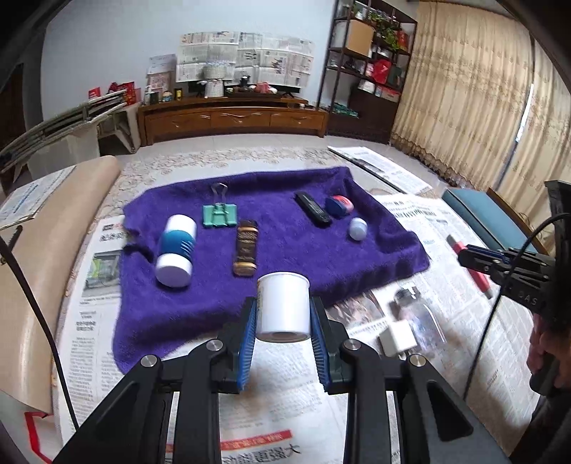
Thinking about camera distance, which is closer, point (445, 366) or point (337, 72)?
point (445, 366)

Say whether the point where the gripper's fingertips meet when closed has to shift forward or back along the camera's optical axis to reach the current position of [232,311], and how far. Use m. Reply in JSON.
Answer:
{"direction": "forward", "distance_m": 0.032}

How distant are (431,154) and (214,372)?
9.175 feet

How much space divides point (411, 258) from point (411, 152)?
8.899 ft

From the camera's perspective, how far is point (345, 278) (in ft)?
0.643

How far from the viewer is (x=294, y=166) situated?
0.442 m

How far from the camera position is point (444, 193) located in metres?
0.764

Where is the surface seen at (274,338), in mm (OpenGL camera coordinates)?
(-3, -44, -102)

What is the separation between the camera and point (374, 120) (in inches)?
84.76

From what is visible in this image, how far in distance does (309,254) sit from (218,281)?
107 millimetres

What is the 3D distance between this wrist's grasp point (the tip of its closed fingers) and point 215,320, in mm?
66

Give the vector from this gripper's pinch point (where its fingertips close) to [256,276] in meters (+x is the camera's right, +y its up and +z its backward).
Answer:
(-0.026, 0.006, -0.094)

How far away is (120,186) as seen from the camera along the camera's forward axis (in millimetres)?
330

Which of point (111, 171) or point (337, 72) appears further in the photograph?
point (337, 72)

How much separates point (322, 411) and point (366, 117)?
108.31 inches

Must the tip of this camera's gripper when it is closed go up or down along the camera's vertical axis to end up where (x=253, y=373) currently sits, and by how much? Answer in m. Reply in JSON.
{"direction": "down", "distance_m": 0.067}

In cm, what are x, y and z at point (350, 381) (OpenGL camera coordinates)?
(2.4, -4.6, -6.3)

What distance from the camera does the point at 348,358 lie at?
7.1cm

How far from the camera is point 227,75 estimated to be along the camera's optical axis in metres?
1.463

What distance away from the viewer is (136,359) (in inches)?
5.43

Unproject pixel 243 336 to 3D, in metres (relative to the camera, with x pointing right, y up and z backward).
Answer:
(-0.016, -0.036, -0.084)

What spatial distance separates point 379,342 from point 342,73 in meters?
2.741

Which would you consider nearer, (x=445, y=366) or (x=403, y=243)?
(x=445, y=366)

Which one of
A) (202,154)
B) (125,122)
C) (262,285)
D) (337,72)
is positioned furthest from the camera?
(337,72)

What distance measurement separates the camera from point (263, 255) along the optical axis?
0.804 feet

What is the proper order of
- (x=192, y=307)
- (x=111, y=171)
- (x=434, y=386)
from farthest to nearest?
(x=111, y=171)
(x=192, y=307)
(x=434, y=386)

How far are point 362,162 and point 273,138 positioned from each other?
1.540 metres
